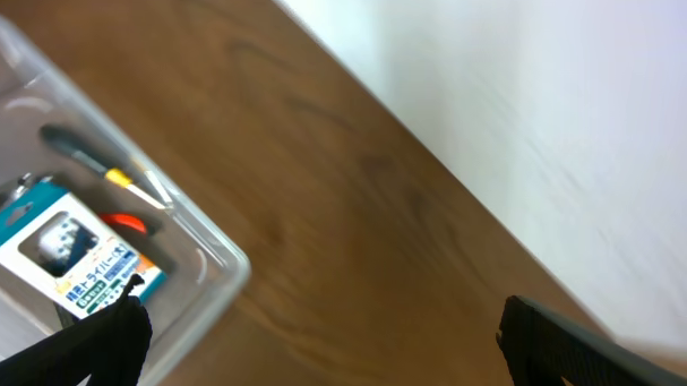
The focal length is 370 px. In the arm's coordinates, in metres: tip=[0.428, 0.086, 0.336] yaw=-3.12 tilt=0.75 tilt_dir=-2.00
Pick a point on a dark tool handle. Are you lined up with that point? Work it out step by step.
Dark tool handle: pixel (59, 137)
Spot straight below the gripper: (205, 288)
Offset right in the picture ≈ -0.160 m
Offset up in the picture ≈ 0.151 m
Picture right, in the arm's axes = (cos(yaw), sin(yaw)) = (cos(-3.12), sin(-3.12)) = (-1.000, -0.022)
Picture up, in the arm's axes = (-sin(yaw), cos(yaw)) = (0.022, -1.000)
Move = offset right · picture right + offset up · picture up = -0.160 · (-1.000, -0.022) + 0.151 · (0.022, -1.000) = (0.163, -0.147) m
Target = tip + move = (0.428, 0.086) + (0.163, -0.147) = (0.591, -0.061) m
Distance to move = √(0.163² + (-0.147)²) = 0.219 m
Lined up (within 0.02 m)? 0.219 ≥ 0.02, so no
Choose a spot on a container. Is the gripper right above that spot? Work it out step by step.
Container: pixel (22, 96)
Spot straight below the gripper: (205, 288)
Offset right in the picture ≈ -0.202 m
Offset up in the picture ≈ 0.195 m
Picture right, in the arm's axes = (cos(yaw), sin(yaw)) = (cos(-3.12), sin(-3.12)) = (-1.000, -0.022)
Picture up, in the arm's axes = (-sin(yaw), cos(yaw)) = (0.022, -1.000)
Move = offset right · picture right + offset up · picture up = -0.202 · (-1.000, -0.022) + 0.195 · (0.022, -1.000) = (0.206, -0.191) m
Target = tip + move = (0.428, 0.086) + (0.206, -0.191) = (0.634, -0.105) m
Distance to move = √(0.206² + (-0.191)²) = 0.281 m
Lined up (within 0.02 m)? 0.281 ≥ 0.02, so no
